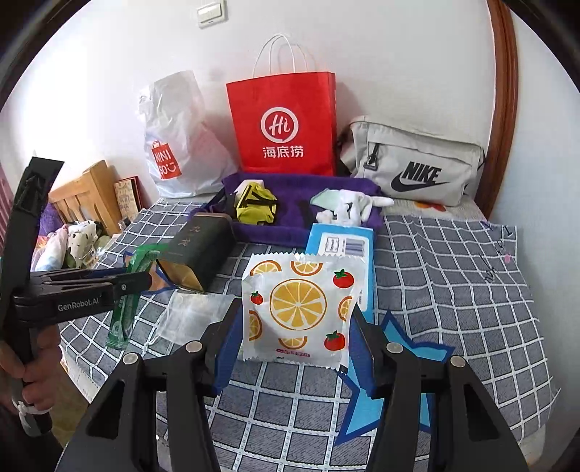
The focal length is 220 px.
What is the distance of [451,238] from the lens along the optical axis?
1.202 feet

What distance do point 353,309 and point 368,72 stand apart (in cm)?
58.0

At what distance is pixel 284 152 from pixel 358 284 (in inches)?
17.80

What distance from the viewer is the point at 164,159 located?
1.447ft

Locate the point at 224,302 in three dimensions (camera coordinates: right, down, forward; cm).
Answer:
(-9.9, 7.8, 29.8)

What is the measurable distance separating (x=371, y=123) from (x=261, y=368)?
49.2cm

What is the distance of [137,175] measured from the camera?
73.8 centimetres

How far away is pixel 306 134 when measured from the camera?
1.459 feet

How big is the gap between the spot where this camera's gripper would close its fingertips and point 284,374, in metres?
0.138

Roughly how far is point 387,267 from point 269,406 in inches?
10.05

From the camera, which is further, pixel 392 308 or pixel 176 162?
pixel 176 162

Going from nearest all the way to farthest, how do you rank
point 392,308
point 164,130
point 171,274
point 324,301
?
point 324,301 → point 392,308 → point 171,274 → point 164,130

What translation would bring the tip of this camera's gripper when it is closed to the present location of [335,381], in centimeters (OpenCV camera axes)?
(4.3, 10.9, 7.9)

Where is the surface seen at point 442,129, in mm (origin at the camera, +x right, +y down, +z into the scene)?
(409, -325, 452)

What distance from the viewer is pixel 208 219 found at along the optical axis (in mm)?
350

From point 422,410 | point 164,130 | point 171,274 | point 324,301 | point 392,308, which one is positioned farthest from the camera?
point 164,130

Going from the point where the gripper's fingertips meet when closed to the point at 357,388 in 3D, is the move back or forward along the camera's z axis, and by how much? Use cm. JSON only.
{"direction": "forward", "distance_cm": 7.0}

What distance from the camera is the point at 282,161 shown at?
0.502 metres

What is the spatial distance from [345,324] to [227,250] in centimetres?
29.7

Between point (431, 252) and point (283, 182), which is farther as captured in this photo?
point (283, 182)

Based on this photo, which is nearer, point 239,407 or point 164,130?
point 239,407

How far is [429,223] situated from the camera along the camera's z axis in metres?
0.400

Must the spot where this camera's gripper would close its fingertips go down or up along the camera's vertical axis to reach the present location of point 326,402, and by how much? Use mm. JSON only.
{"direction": "down", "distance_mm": 127}

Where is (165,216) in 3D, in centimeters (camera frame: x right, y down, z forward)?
(-32.2, -7.5, 48.8)

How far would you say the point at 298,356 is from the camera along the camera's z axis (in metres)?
0.110

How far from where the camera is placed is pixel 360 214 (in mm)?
376
